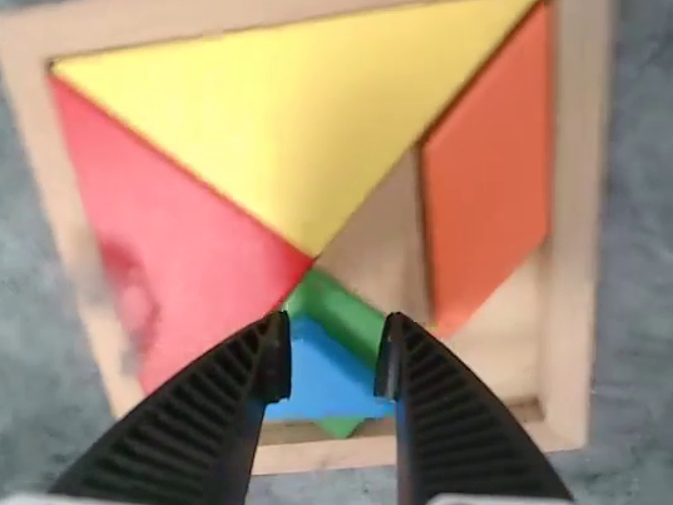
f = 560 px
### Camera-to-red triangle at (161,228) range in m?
around 0.127 m

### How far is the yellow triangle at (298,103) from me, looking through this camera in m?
around 0.115 m

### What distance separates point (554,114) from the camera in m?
around 0.114 m

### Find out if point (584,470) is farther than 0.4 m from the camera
no

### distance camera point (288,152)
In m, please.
around 0.119 m

